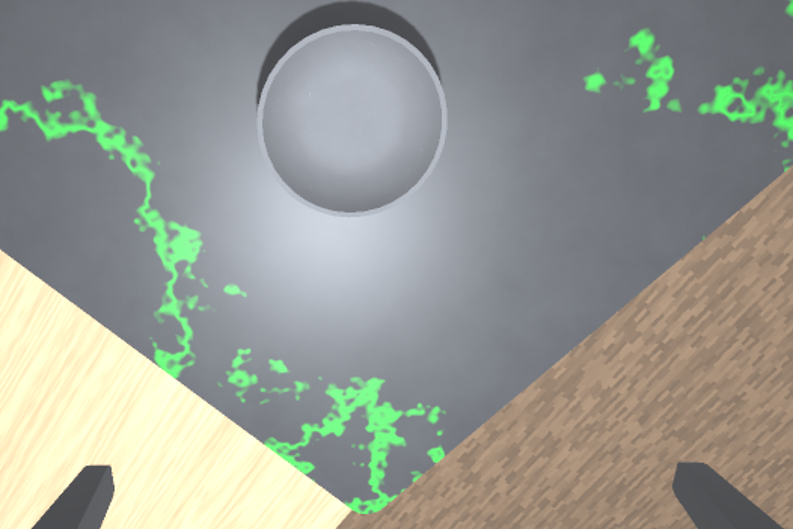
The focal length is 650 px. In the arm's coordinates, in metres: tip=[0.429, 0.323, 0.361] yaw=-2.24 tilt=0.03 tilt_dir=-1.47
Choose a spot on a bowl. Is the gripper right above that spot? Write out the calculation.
Bowl: pixel (352, 121)
Where the gripper would land: (333, 138)
Offset right in the image ≈ 0.011 m
Offset up in the image ≈ 0.010 m
Image right, in the arm's axes = (cos(yaw), sin(yaw)) = (cos(-2.24), sin(-2.24)) = (-0.620, -0.784)
Image up, in the arm's axes = (-sin(yaw), cos(yaw)) = (0.784, -0.620)
Move = offset right · image right + offset up · image up = 0.011 · (-0.620, -0.784) + 0.010 · (0.784, -0.620) = (0.001, -0.015) m
Goal = tip + move = (0.429, 0.323) + (0.001, -0.015) = (0.430, 0.308) m
Distance to move = √(0.001² + (-0.015)²) = 0.015 m
Lined up (within 0.02 m)? 0.015 < 0.02, so yes
